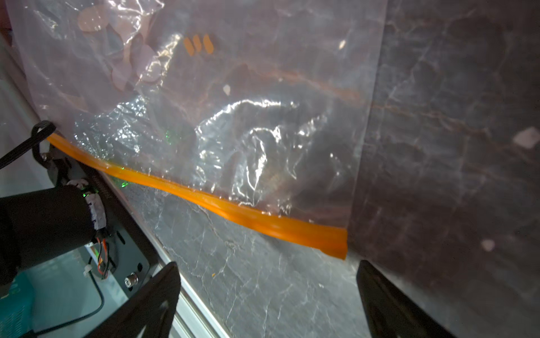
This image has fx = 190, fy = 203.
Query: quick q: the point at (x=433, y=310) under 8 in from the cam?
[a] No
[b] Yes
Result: b
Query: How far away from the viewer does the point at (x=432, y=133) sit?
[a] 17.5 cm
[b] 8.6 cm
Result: b
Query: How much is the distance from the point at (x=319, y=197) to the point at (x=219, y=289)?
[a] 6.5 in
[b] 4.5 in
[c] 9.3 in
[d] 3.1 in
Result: b
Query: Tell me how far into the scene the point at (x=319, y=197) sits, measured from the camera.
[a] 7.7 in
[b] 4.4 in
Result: b
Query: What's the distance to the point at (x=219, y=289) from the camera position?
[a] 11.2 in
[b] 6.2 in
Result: b
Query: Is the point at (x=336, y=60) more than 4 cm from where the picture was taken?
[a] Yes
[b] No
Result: a
